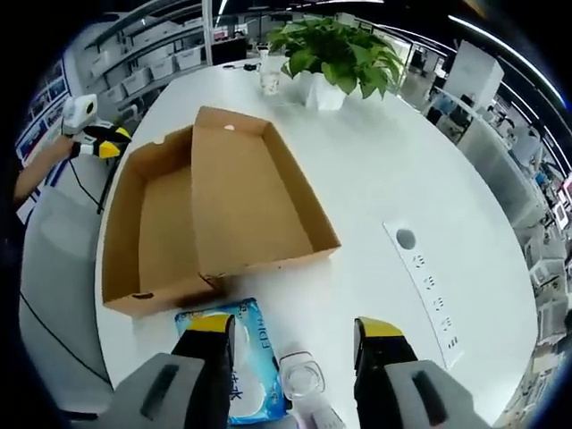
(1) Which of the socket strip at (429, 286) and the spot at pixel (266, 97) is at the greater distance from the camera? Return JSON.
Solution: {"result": "spot at pixel (266, 97)"}
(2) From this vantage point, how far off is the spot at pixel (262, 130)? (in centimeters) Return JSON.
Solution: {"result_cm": 35.6}
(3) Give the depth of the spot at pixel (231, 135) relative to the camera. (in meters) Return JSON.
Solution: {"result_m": 0.312}
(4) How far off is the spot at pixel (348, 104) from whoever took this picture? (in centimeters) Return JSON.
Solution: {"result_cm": 52.6}
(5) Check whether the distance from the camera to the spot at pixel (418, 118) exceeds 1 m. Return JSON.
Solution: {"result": false}
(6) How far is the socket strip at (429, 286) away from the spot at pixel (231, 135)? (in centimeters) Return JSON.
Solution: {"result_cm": 44.4}
